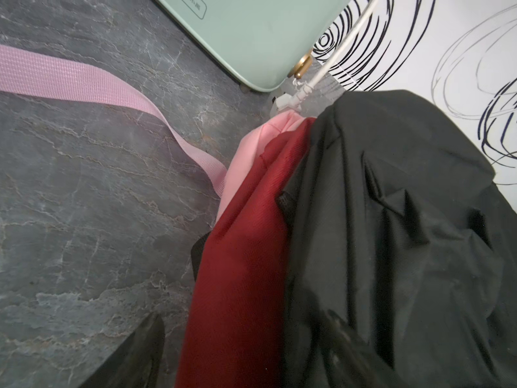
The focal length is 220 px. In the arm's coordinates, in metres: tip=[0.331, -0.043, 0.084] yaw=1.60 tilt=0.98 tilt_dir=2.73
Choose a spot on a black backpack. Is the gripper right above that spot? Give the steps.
Black backpack: at (402, 236)
Going straight down, the gripper lands at: (182, 307)
Offset right in the picture ≈ 0.101 m
Offset up in the picture ≈ 0.039 m
Picture right, in the arm's axes = (cos(yaw), sin(yaw)) = (cos(1.60), sin(1.60)) = (-0.029, 1.000)
Picture up, in the arm's axes = (-sin(yaw), cos(yaw)) = (-1.000, -0.029)
Move = offset right · picture right + offset up · picture up = 0.101 · (-0.029, 1.000) + 0.039 · (-1.000, -0.029) = (-0.042, 0.100) m
Target = tip + move = (0.331, -0.043) + (-0.042, 0.100) = (0.289, 0.057) m
Distance to move = √((-0.042)² + 0.100²) = 0.108 m
Lined up (within 0.02 m)? 0.108 ≥ 0.02, so no
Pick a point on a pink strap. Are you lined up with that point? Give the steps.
Pink strap: at (65, 80)
Going straight down, the gripper lands at: (182, 307)
Offset right in the picture ≈ -0.103 m
Offset up in the picture ≈ 0.147 m
Picture right, in the arm's axes = (cos(yaw), sin(yaw)) = (cos(1.60), sin(1.60)) = (-0.029, 1.000)
Picture up, in the arm's axes = (-sin(yaw), cos(yaw)) = (-1.000, -0.029)
Move = offset right · picture right + offset up · picture up = -0.103 · (-0.029, 1.000) + 0.147 · (-1.000, -0.029) = (-0.144, -0.107) m
Target = tip + move = (0.331, -0.043) + (-0.144, -0.107) = (0.187, -0.150) m
Distance to move = √((-0.144)² + (-0.107)²) = 0.179 m
Lined up (within 0.02 m)? 0.179 ≥ 0.02, so no
